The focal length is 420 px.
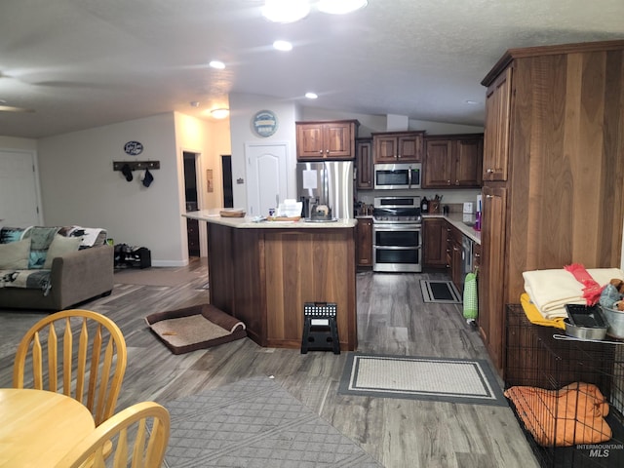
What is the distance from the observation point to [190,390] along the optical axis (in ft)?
9.39

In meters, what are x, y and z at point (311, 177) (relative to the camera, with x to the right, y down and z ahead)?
(-0.01, -0.82, 6.20)

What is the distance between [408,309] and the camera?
4613mm

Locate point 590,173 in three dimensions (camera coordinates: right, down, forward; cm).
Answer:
(167, -37, 255)

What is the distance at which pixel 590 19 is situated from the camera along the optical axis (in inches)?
91.0

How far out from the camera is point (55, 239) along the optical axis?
4941mm

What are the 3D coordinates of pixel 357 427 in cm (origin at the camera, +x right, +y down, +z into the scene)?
(26, 109, 239)

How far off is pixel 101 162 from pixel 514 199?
6.79 metres

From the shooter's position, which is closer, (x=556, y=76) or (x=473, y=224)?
(x=556, y=76)

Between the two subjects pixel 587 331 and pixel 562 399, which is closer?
pixel 587 331

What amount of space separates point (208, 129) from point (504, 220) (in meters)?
6.57

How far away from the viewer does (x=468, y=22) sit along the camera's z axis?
2.62 metres

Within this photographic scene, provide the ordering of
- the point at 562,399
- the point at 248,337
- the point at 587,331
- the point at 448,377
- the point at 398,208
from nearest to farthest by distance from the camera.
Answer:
the point at 587,331
the point at 562,399
the point at 448,377
the point at 248,337
the point at 398,208

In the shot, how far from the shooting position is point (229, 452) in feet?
7.18

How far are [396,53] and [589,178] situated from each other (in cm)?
174

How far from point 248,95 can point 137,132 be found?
214 centimetres

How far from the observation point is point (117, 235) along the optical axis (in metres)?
7.36

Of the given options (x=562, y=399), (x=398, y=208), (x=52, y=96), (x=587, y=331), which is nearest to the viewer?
(x=587, y=331)

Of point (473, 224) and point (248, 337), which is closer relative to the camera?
point (248, 337)

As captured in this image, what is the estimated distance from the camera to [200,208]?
7.75 m

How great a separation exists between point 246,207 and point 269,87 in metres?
1.83

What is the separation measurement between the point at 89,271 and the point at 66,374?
3.74 metres

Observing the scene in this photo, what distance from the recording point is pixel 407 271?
6.41 m
